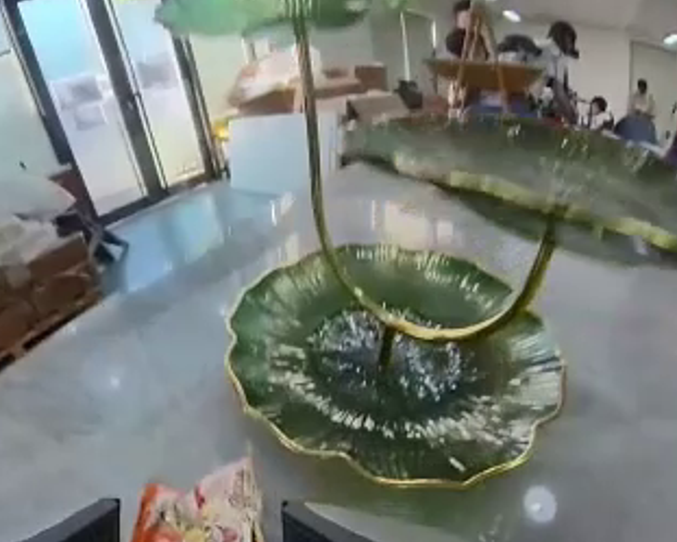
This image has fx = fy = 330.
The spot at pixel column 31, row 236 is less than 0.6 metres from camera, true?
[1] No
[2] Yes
[1] No
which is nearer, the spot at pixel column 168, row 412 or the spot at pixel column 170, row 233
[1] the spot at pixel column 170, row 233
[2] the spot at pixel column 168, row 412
[2] the spot at pixel column 168, row 412
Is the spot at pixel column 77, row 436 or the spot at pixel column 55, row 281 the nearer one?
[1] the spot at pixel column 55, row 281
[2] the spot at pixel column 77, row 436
[2] the spot at pixel column 77, row 436
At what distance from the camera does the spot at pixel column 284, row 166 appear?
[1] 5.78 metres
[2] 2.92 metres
[2] 2.92 metres
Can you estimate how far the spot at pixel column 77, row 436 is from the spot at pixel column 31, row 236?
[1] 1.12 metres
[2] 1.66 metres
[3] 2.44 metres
[2] 1.66 metres
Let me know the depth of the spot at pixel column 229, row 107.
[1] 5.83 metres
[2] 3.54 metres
[2] 3.54 metres
